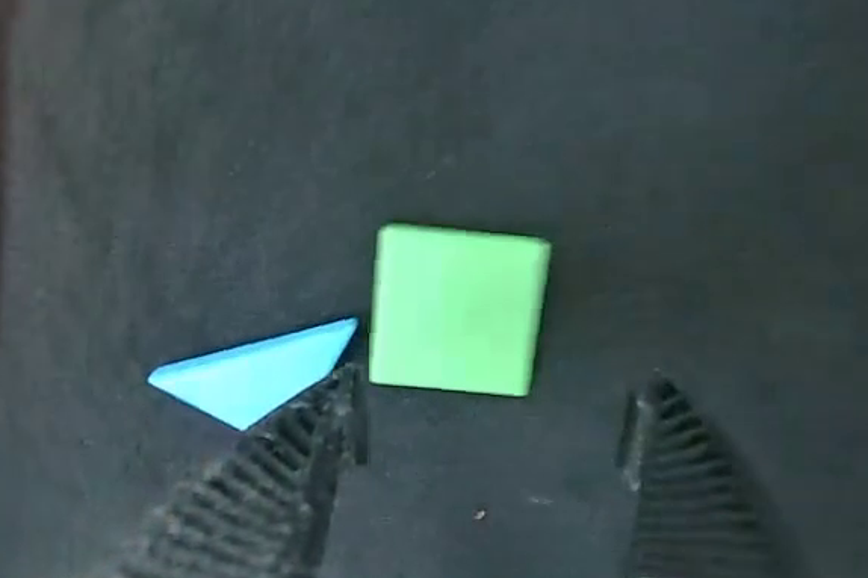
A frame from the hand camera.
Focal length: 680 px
- If the image were flipped so that left becomes right, which side of the green square at x=461, y=310 would the blue triangle at x=254, y=371 be on, left or right? Return JSON.
- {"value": "right"}
- In the camera's view, which way would the green square at x=461, y=310 need to slide to line up with the blue triangle at x=254, y=371: right or left? Return JSON.
- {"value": "left"}
